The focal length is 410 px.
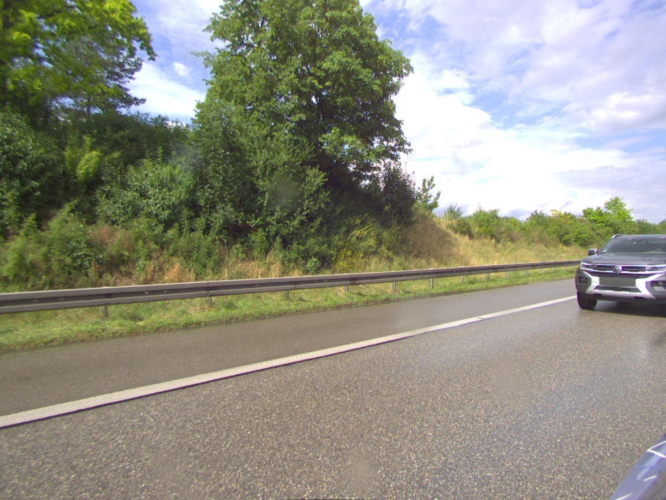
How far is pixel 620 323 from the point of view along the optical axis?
8.01 metres

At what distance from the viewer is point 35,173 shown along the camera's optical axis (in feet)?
33.2

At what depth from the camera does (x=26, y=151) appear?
10.1 m

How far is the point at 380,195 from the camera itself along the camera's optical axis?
21621 millimetres

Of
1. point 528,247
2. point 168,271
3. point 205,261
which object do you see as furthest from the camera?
point 528,247

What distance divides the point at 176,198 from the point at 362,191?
11506 mm

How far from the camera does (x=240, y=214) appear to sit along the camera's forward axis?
560 inches

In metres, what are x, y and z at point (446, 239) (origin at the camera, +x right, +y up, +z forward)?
(6.86, 0.61, 24.96)

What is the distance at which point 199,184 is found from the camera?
13268 millimetres

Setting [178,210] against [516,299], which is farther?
[178,210]

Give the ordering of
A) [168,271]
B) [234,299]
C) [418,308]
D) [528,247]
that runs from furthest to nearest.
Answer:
[528,247] > [168,271] > [418,308] > [234,299]

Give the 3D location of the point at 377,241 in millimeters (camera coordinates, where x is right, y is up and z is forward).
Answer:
(1957, 343, 18235)

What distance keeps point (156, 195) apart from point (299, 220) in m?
5.28

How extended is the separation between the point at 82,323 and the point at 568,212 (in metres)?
55.1

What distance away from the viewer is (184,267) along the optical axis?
1149 cm

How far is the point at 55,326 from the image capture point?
6.83 metres

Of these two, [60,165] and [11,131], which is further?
[60,165]

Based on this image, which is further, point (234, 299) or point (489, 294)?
point (489, 294)

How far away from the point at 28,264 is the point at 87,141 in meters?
3.92

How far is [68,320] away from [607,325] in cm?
973

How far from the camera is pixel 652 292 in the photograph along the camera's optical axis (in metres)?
8.69

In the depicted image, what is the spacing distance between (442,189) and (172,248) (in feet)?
82.4

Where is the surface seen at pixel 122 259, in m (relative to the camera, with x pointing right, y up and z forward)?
(-5.48, -0.24, 10.72)
